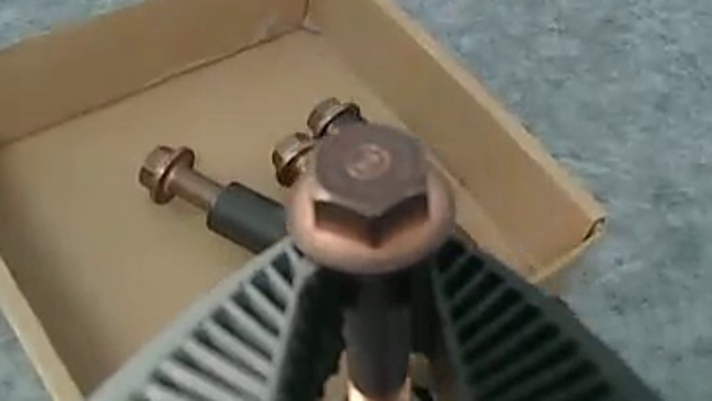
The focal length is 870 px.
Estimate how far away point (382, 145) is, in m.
0.105
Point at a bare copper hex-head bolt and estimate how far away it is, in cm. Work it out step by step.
Location: (370, 211)
Endpoints: (370, 123), (370, 273)
Apparent span = 273 - 123 = 150 px
Real span ≈ 1.9 cm
Depth = focal length · real span / apparent span = 870 · 1.9 / 150 = 11.0 cm
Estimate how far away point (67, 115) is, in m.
0.331
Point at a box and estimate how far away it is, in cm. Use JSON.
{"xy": [34, 133], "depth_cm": 32.7}
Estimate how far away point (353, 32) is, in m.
0.359
